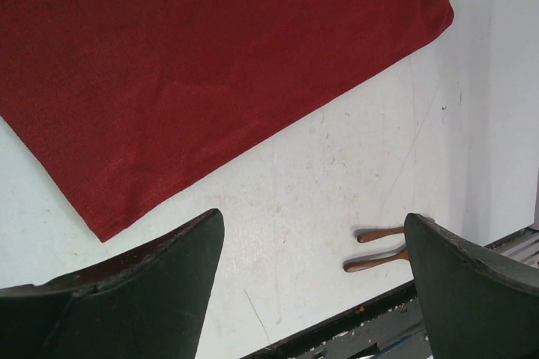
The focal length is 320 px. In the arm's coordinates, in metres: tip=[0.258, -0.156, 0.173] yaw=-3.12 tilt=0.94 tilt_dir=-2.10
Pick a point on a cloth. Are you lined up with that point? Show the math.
Cloth: at (146, 85)
Spot straight below the gripper: (204, 183)
Gap right in the image ≈ -0.042 m
Gap up in the image ≈ 0.079 m
Image right, in the arm's axes = (cos(yaw), sin(yaw)) = (cos(-3.12), sin(-3.12)) = (-1.000, -0.022)
Image up, in the arm's axes = (-sin(yaw), cos(yaw)) = (0.022, -1.000)
Move = gap right · image right + gap up · image up = -0.042 · (-1.000, -0.022) + 0.079 · (0.022, -1.000) = (0.044, -0.078) m
New position = tip + move = (0.258, -0.156) + (0.044, -0.078) = (0.302, -0.234) m
Length of the move = √(0.044² + (-0.078)²) = 0.090 m
Lined up (within 0.02 m)? 0.090 ≥ 0.02, so no
